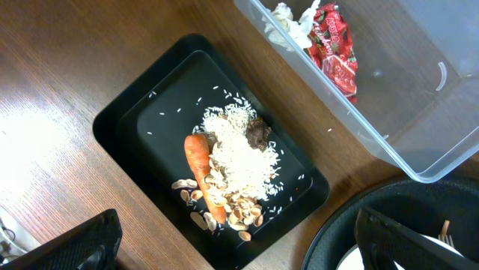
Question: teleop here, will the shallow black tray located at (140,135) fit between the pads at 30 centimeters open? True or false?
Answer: True

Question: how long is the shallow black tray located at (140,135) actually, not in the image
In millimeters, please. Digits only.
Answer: 280

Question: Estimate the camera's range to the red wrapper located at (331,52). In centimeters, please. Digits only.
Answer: 31.6

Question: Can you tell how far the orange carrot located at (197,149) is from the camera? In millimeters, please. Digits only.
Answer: 308

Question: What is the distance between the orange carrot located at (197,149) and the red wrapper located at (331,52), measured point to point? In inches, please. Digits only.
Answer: 8.4

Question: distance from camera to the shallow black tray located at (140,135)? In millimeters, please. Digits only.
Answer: 337

